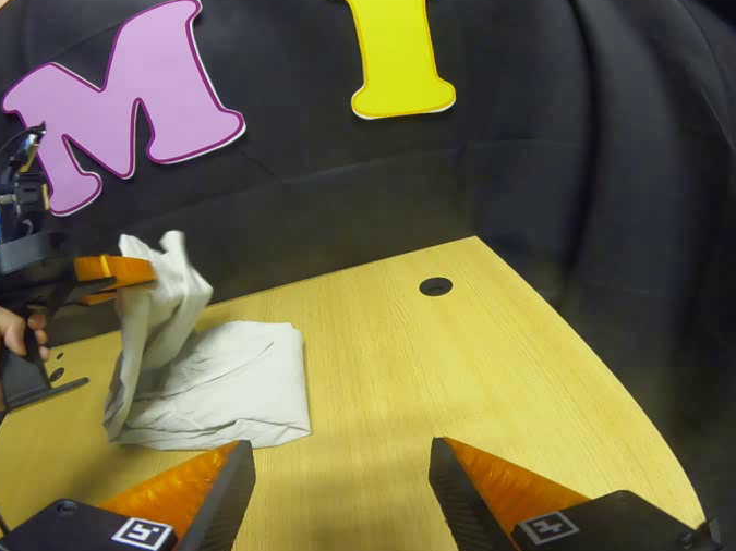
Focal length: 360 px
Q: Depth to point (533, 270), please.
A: Point (533, 270) sits about 69.4 cm away.
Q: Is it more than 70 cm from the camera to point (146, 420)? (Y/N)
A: N
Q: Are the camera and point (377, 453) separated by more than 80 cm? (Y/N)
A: N
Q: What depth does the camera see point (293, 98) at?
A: Looks like 41.8 cm.
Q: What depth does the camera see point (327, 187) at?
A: Maybe 53.2 cm.
